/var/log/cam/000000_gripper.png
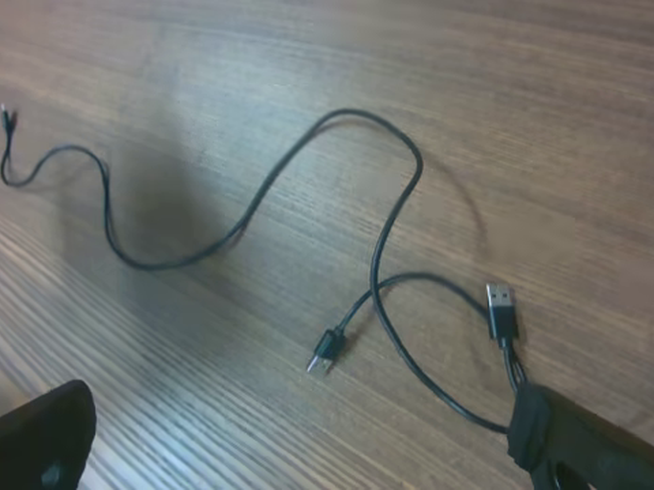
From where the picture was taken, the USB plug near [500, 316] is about 9.5 inches away.
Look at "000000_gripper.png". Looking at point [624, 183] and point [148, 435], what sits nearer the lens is point [624, 183].
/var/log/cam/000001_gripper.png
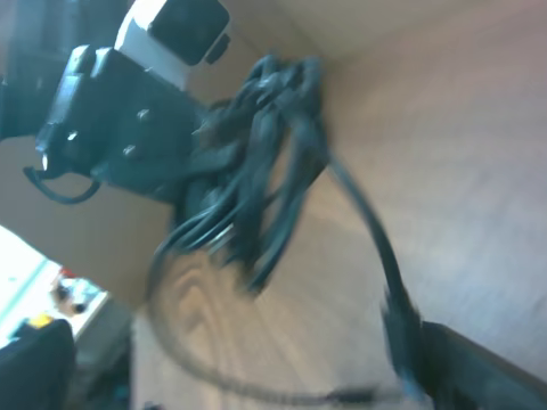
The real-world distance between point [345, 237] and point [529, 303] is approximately 8.1 inches.
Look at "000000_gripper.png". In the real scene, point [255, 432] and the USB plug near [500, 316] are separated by 6.6 inches, point to point.
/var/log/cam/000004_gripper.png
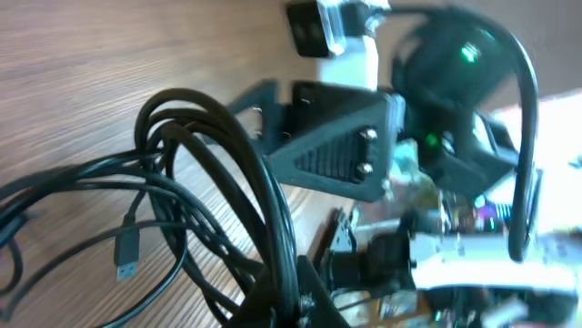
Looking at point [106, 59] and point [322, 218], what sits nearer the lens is point [106, 59].
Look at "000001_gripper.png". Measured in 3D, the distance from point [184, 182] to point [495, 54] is 16.7 inches.
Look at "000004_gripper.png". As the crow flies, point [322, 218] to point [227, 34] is 14.4 inches.
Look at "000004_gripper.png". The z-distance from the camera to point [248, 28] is 20.0 inches.
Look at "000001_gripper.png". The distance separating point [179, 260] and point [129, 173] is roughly 27.9 inches.
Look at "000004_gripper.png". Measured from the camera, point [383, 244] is 17.8 inches away.
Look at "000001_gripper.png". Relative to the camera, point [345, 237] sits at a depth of 17.1 inches.
